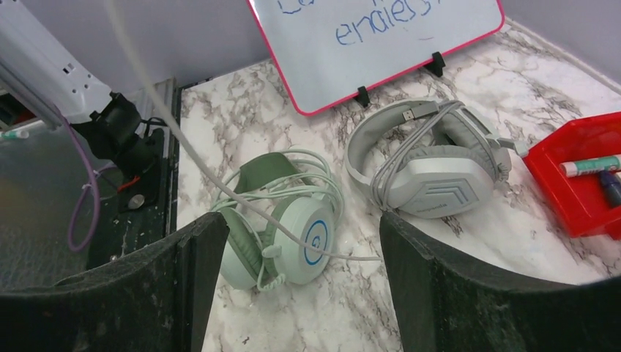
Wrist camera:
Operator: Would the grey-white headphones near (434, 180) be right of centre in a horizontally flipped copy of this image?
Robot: No.
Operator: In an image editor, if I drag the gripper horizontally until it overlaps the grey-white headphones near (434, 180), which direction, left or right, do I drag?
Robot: Right.
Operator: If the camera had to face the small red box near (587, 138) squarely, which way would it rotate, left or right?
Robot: Right.
